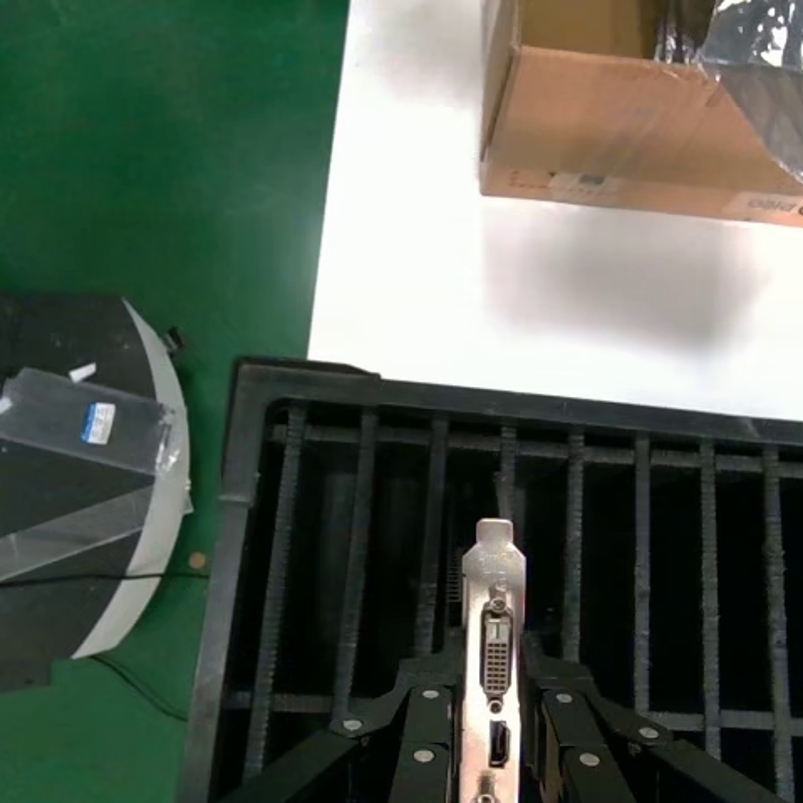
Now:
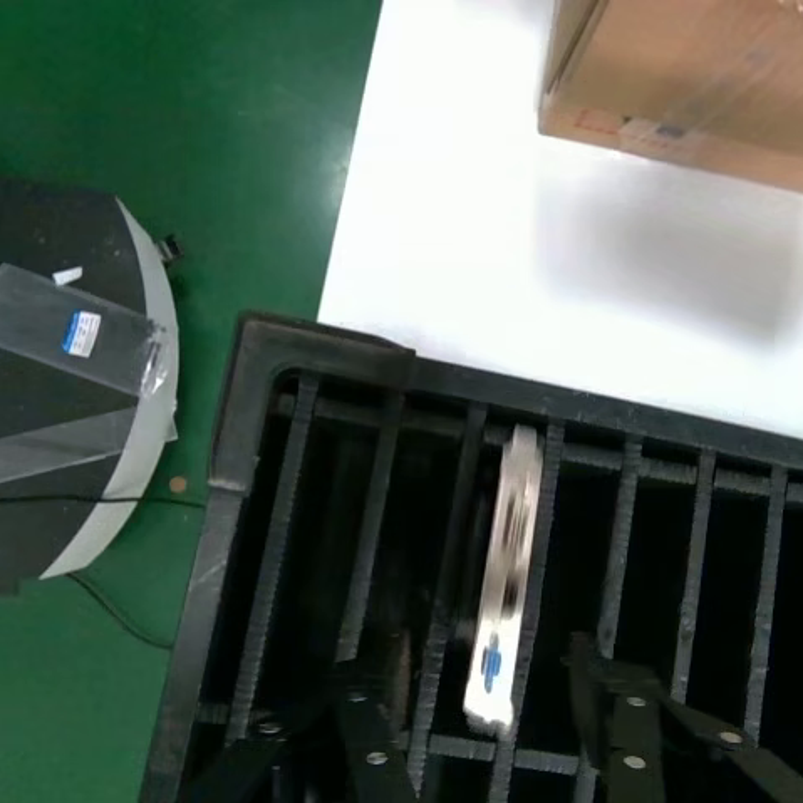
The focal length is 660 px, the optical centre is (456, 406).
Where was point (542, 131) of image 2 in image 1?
[483, 193]
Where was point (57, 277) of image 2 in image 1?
[73, 374]
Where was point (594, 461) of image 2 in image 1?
[544, 453]
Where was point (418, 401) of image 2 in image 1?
[389, 419]
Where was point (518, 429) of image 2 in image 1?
[477, 433]
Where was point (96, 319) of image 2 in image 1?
[111, 408]
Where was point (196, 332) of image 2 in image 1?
[203, 414]
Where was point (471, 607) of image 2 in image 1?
[453, 587]
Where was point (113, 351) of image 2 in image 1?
[128, 436]
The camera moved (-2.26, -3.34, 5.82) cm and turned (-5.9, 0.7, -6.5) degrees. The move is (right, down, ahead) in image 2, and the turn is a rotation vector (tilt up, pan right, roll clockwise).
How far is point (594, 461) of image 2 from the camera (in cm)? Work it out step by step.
In image 1: (544, 453)
Lens distortion: small
Corrected for the turn = (544, 453) rotated by (5.9, -0.7, 6.5) degrees = (534, 394)
Shift in y = 394 − 461 = -67 px
Pixels from centre = 394 − 406 = -12 px
Depth = (focal length × move down − pixels from centre × move ahead) / shift = (660 × (-3.34) − (-12) × 5.82) / (-67) = (-2204.4 − (-69.84)) / (-67) = -2134.56 / (-67) = 31.9 cm
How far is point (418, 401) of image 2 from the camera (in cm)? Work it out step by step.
In image 1: (389, 419)
Lens distortion: small
Corrected for the turn = (389, 419) rotated by (5.9, -0.7, 6.5) degrees = (383, 343)
Shift in y = 343 − 401 = -58 px
Pixels from centre = 343 − 406 = -63 px
Depth = (focal length × move down − pixels from centre × move ahead) / shift = (660 × (-3.34) − (-63) × 5.82) / (-58) = (-2204.4 − (-366.66)) / (-58) = -1837.74 / (-58) = 31.7 cm
